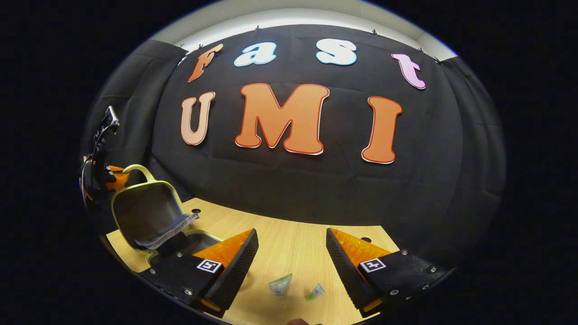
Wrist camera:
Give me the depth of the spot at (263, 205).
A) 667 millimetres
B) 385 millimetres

A) 667 millimetres

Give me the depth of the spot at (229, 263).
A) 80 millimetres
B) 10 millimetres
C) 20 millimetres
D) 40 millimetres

A) 80 millimetres

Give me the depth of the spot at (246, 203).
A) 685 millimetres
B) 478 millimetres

A) 685 millimetres

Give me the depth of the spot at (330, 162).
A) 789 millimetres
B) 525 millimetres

B) 525 millimetres

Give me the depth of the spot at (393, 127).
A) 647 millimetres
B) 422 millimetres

B) 422 millimetres

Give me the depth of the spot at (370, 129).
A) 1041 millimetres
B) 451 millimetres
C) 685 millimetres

B) 451 millimetres

